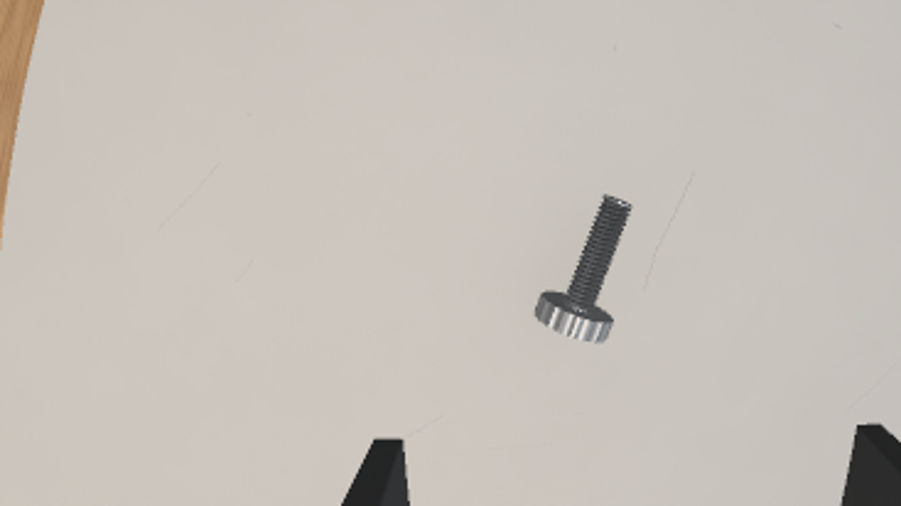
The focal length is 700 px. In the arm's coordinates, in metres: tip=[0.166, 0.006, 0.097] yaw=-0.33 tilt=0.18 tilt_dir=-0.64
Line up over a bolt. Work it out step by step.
Bolt: at (590, 276)
Going straight down, the gripper lands at: (554, 338)
Error right in the image ≈ 0.007 m
Error up in the image ≈ 0.026 m
Image right, in the arm's axes = (cos(yaw), sin(yaw)) = (cos(-0.33), sin(-0.33)) = (0.946, -0.324)
Image up, in the arm's axes = (-sin(yaw), cos(yaw)) = (0.324, 0.946)
Move = error right × image right + error up × image up = 0.007 × (0.946, -0.324) + 0.026 × (0.324, 0.946) = (0.015, 0.022) m
Target = tip + move = (0.166, 0.006) + (0.015, 0.022) = (0.181, 0.028) m
Distance to move = √(0.015² + 0.022²) = 0.027 m
Lined up before moving (within 0.02 m)? 0.027 ≥ 0.02, so no
